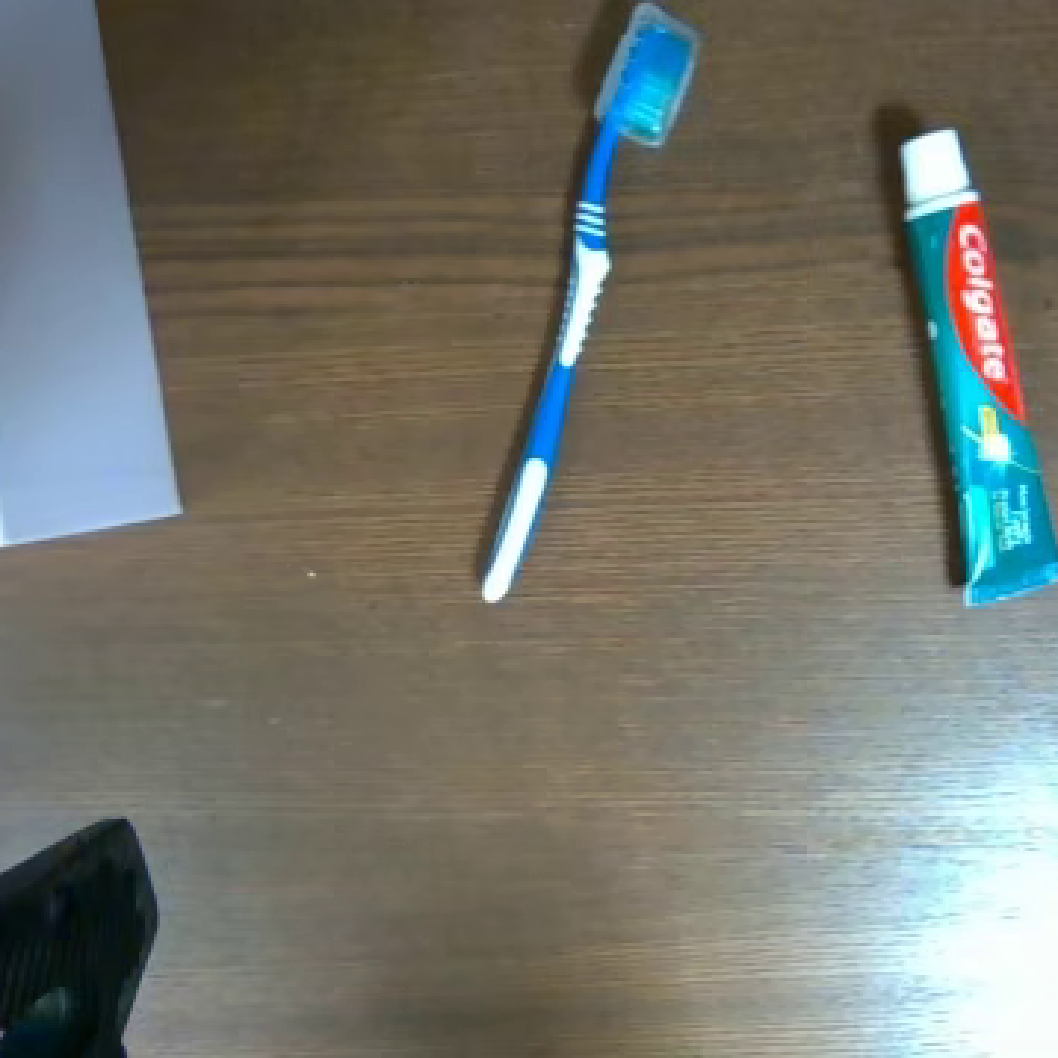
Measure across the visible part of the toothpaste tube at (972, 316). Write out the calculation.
Actual size ≈ 14.6 cm
Endpoints: (944, 130), (1015, 595)
Apparent size = √((1015 - 944)² + (595 - 130)²) = 470 px
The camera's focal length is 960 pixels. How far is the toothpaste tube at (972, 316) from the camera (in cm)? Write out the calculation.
Depth = focal length · actual size / apparent size = 960 · 14.6 / 470 = 29.8 cm
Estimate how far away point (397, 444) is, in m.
0.32
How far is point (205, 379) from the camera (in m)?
0.32
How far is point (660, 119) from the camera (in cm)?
29.8
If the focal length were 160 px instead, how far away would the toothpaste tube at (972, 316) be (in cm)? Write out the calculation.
Depth = focal length · actual size / apparent size = 160 · 14.6 / 470 = 5.0 cm
